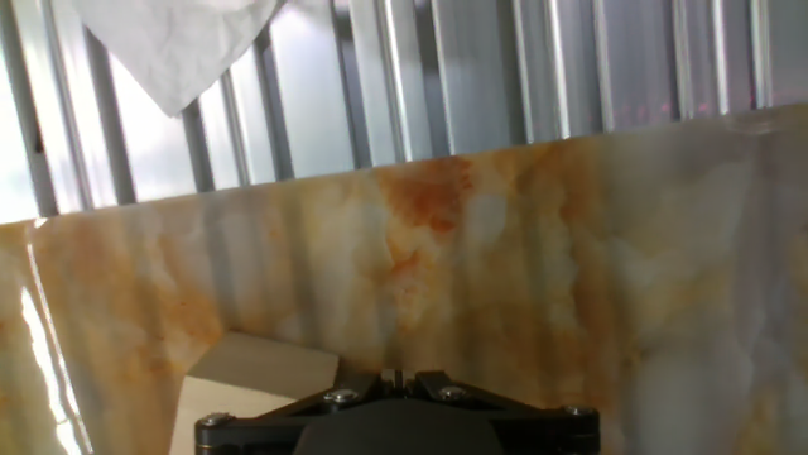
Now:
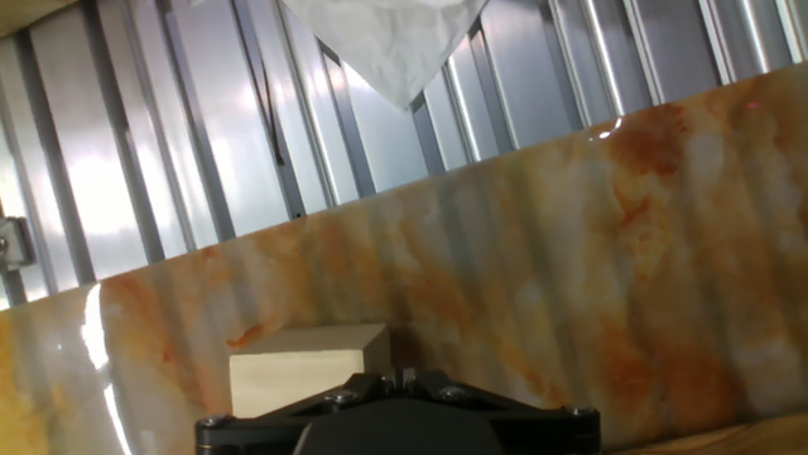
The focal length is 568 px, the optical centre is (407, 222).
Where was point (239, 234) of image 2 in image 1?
out of view
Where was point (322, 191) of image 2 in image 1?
[78, 190]
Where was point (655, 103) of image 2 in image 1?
[446, 152]
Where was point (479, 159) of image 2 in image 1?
[253, 183]
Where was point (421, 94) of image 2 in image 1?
[195, 102]
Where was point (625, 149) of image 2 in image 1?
[403, 198]
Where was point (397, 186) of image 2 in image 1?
[159, 198]
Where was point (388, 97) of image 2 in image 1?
[157, 100]
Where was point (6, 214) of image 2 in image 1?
out of view
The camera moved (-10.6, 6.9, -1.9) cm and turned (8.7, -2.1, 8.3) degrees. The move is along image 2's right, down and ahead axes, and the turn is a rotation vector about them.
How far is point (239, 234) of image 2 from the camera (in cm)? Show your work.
In image 1: out of view, so can't triangulate
Depth: about 31.1 cm
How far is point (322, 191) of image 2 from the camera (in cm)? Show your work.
In image 1: (78, 190)
Lens distortion: small
Corrected for the turn = (78, 190) rotated by (-8.7, 2.1, -8.3) degrees = (107, 322)
Parallax in x = 107 - 322 = -215 px
Pixels from centre = 107 - 407 = -300 px
Depth = (focal length * move right - pixels from centre * move ahead) / parallax = (568 * (-10.6) - (-300) * (-1.9)) / (-215) = (-6020.8 - 570) / (-215) = -6590.8 / (-215) = 30.7 cm
